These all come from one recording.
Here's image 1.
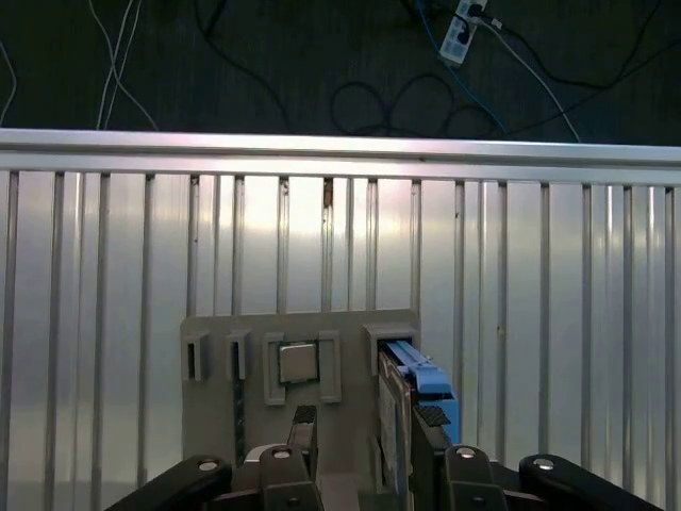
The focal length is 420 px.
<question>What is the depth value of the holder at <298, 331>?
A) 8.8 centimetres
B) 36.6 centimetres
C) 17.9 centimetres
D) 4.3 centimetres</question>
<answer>B</answer>
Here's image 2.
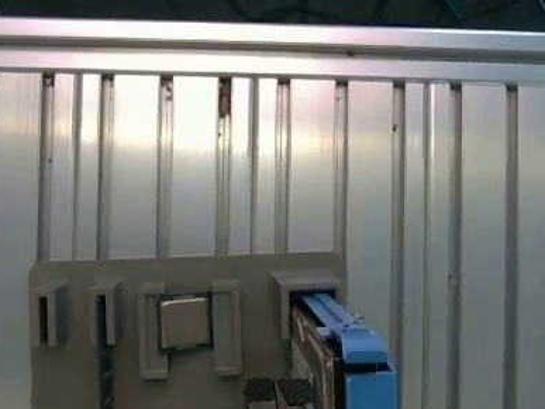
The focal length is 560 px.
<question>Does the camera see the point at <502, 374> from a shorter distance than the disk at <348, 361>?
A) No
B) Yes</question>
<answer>A</answer>
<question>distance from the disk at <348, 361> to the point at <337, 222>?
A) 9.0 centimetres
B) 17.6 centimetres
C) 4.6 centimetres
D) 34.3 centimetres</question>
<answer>B</answer>
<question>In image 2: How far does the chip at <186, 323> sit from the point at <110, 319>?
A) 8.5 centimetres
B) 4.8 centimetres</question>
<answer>B</answer>
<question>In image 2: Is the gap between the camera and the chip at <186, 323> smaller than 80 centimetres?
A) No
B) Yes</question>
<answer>B</answer>
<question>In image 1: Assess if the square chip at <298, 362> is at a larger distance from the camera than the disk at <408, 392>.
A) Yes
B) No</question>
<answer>A</answer>
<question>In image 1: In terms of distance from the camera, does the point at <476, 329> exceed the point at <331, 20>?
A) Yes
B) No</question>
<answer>B</answer>
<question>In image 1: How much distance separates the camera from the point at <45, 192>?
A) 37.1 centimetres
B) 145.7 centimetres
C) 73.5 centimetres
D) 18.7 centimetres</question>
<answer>A</answer>
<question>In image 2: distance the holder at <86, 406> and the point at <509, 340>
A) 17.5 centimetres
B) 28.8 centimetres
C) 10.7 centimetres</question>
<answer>B</answer>
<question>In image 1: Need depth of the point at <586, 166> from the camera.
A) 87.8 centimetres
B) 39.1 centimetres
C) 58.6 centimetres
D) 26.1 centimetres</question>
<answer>B</answer>
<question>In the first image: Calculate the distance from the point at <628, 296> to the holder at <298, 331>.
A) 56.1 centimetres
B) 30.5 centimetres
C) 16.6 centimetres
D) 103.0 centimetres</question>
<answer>B</answer>
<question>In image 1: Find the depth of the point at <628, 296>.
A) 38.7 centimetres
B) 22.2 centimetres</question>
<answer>A</answer>
